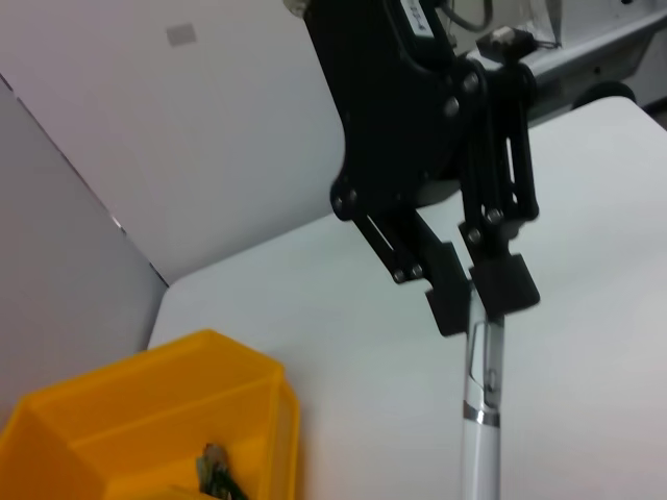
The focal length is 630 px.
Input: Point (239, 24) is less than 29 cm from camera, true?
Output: No.
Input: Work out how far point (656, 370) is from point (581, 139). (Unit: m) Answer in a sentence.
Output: Taking depth into account, point (656, 370) and point (581, 139) are 0.320 m apart.
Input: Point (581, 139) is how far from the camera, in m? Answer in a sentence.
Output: Point (581, 139) has a depth from the camera of 0.677 m.
